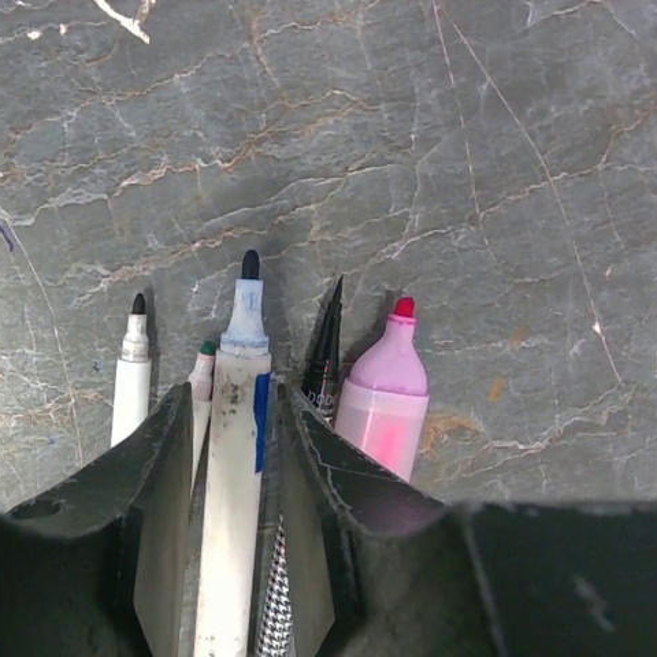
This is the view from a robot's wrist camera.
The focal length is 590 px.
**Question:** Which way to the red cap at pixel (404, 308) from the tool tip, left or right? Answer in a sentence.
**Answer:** To reach the red cap at pixel (404, 308), the hand has to go right.

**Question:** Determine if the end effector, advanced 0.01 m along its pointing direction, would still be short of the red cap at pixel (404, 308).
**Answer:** yes

